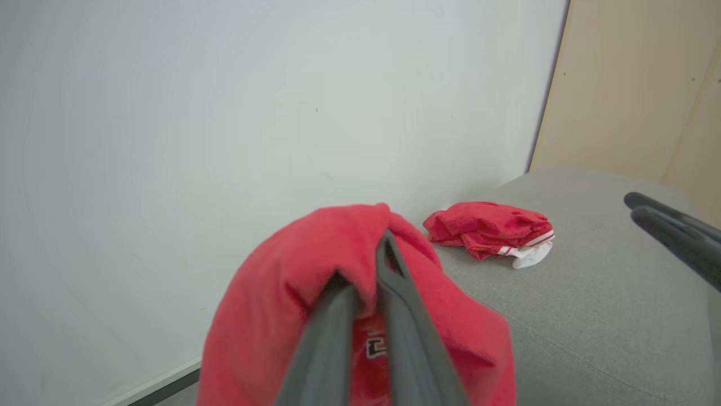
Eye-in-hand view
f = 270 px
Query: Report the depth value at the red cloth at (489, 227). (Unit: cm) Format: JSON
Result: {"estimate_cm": 50}
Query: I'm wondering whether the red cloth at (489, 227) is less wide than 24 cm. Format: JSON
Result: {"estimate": true}
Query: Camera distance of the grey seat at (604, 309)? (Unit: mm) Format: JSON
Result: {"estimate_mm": 405}
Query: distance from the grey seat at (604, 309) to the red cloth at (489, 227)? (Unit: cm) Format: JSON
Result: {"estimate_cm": 21}
